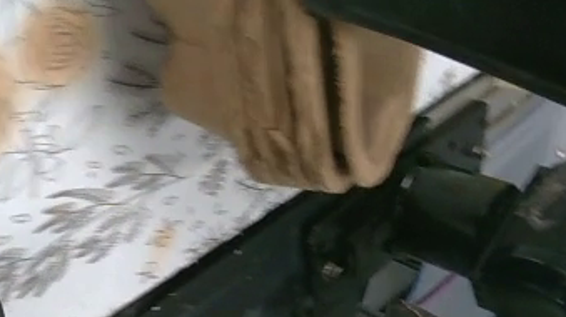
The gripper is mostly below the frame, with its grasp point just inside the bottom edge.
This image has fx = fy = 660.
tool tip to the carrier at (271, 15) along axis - 73 mm
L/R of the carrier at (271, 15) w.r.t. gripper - right
